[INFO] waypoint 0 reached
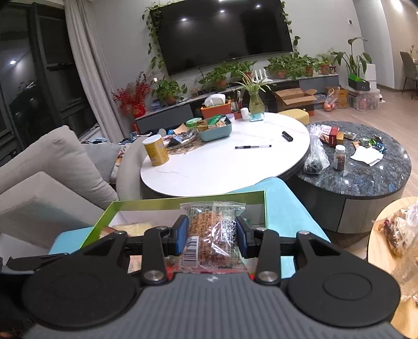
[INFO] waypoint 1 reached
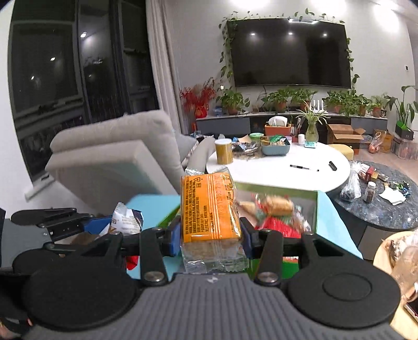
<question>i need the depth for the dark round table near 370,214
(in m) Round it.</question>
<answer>about 0.57 m</answer>
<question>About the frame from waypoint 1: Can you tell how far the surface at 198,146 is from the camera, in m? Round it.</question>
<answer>about 1.00 m</answer>
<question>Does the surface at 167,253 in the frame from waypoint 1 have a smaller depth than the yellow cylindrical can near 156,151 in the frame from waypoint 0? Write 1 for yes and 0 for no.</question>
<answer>1</answer>
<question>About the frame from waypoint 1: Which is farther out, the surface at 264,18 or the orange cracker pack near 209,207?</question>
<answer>the surface at 264,18</answer>
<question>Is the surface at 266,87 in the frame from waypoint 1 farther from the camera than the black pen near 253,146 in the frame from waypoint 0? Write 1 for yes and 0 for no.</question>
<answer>1</answer>
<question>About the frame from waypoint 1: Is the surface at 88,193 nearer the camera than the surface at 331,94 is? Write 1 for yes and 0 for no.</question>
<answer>1</answer>
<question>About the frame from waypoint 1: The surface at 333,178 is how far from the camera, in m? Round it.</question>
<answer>about 0.71 m</answer>
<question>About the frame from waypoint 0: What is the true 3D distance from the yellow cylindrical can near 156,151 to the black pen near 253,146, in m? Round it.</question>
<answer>about 0.40 m</answer>
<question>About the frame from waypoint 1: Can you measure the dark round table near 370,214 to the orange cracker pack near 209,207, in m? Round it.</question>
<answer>about 0.79 m</answer>
